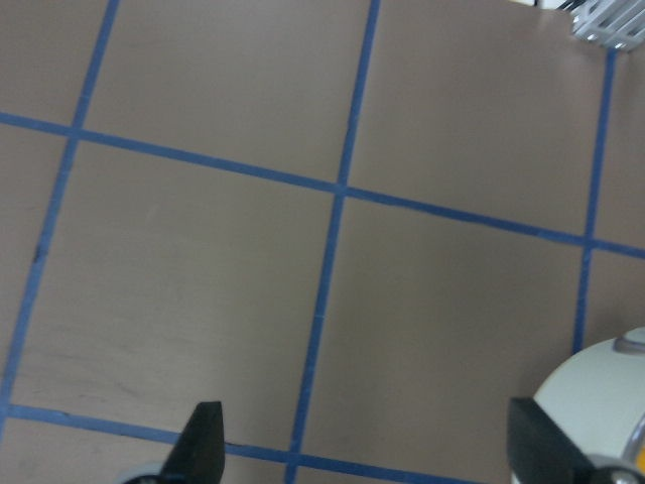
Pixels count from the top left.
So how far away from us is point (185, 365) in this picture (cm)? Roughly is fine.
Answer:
39 centimeters from the camera.
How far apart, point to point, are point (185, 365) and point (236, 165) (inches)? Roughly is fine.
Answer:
approx 7 inches
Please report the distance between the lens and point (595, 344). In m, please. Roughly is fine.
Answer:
0.46 meters or so.
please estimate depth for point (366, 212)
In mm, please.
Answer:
It's 435 millimeters away.
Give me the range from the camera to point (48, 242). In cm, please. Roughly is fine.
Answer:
About 38 centimeters from the camera.
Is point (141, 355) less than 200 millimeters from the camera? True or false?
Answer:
False.
